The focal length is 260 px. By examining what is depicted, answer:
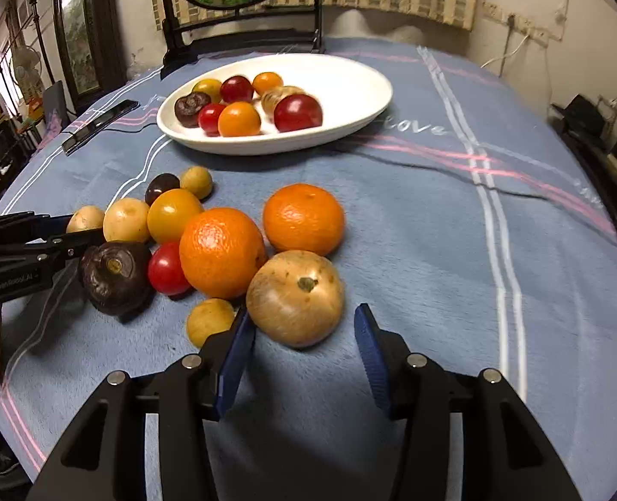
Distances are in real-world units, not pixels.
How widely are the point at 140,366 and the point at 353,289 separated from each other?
0.12 metres

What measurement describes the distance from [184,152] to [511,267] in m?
0.29

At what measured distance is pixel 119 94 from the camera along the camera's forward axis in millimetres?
379

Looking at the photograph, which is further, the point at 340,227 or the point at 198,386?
the point at 340,227

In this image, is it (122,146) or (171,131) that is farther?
(122,146)

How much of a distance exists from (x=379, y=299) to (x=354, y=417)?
0.203 feet

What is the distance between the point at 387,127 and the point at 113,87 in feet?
5.47

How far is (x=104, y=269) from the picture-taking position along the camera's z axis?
11.1 centimetres

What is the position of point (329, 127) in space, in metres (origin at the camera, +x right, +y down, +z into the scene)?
(0.016, -0.089, 0.176)

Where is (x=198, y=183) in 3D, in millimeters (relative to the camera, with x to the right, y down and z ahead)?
(-78, -47, 171)

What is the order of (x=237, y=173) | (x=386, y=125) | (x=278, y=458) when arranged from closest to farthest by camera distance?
(x=278, y=458) → (x=237, y=173) → (x=386, y=125)

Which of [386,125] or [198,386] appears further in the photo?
[386,125]

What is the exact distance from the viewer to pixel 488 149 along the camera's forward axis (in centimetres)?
20.6

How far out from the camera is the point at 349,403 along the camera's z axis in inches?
4.11

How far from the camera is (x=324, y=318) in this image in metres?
0.10

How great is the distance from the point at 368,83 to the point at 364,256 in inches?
8.86

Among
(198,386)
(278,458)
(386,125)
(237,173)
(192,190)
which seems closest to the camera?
(198,386)

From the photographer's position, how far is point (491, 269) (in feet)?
0.46

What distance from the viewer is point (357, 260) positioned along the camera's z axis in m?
0.15

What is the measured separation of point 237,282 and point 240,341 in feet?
0.10

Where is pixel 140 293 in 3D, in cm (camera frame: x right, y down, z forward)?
(-9.2, 2.4, 12.3)

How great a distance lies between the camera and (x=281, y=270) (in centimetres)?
10.7

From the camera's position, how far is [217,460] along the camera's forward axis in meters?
0.09
